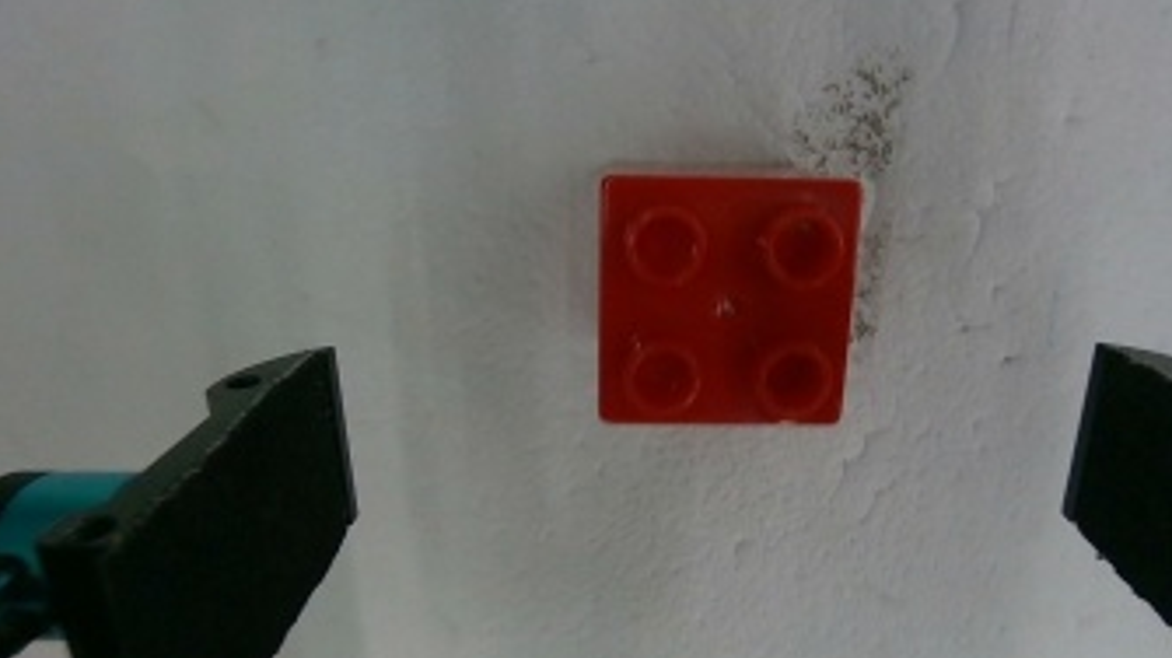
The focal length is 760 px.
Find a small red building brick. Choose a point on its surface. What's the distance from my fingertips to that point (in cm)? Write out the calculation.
Where the fingertips would meet: pixel (684, 404), depth: about 11.2 cm
Small red building brick: pixel (729, 299), depth: about 9.3 cm
Ahead = object depth - fingertip depth = 9.3 - 11.2 = -1.9 cm
Right of the fingertips: about 0.4 cm
Down from the fingertips: about -1.4 cm
Total distance = sqrt(ahead^2 + right^2 + down^2) = sqrt((-1.9)^2 + 0.4^2 + (-1.4)^2) = 2.4 cm
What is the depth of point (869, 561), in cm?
15.2
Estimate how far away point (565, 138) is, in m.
0.127
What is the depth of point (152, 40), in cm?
12.1
